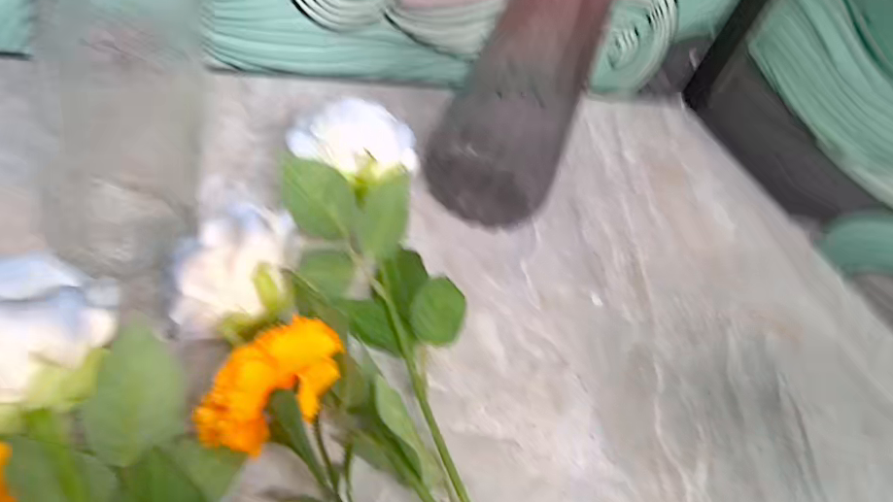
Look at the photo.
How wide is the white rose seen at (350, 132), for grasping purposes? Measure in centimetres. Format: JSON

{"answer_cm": 5.3}

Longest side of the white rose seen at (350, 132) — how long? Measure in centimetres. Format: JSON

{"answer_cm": 8.5}

